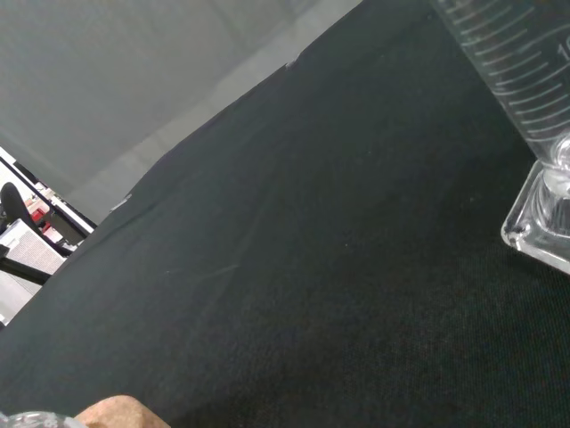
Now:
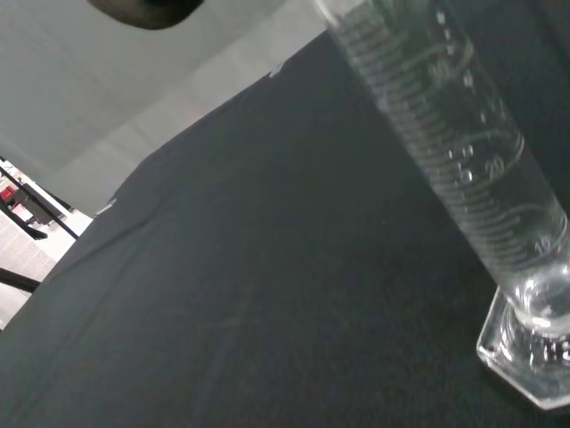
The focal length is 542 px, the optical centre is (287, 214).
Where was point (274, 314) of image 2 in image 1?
[273, 251]
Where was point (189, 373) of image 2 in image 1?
[180, 320]
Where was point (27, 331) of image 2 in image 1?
[32, 315]
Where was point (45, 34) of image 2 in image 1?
[73, 49]
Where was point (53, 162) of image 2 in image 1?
[80, 177]
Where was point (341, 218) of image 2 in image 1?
[349, 155]
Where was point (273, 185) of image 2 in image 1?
[282, 146]
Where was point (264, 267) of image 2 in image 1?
[266, 215]
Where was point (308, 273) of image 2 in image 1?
[311, 209]
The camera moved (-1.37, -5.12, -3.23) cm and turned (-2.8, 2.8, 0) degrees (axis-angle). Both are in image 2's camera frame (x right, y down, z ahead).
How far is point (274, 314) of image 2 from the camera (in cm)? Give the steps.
Match in image 1: (273, 251)
Lens distortion: small
With the camera's turn undone = (273, 251) rotated by (2.8, -2.8, 0) degrees = (246, 225)
Disparity in y = 225 - 314 = -89 px
Pixels from centre = 225 - 214 = 11 px
Depth = (focal length × move down - pixels from centre × move ahead) / disparity = (542 × (-5.12) - 11 × (-3.23)) / (-89) = (-2775.04 - (-35.53)) / (-89) = -2739.51 / (-89) = 30.8 cm
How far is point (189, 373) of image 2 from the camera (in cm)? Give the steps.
Match in image 1: (180, 320)
Lens distortion: small
With the camera's turn undone = (180, 320) rotated by (2.8, -2.8, 0) degrees = (153, 294)
Disparity in y = 294 - 373 = -79 px
Pixels from centre = 294 - 214 = 80 px
Depth = (focal length × move down - pixels from centre × move ahead) / disparity = (542 × (-5.12) - 80 × (-3.23)) / (-79) = (-2775.04 - (-258.4)) / (-79) = -2516.64 / (-79) = 31.9 cm
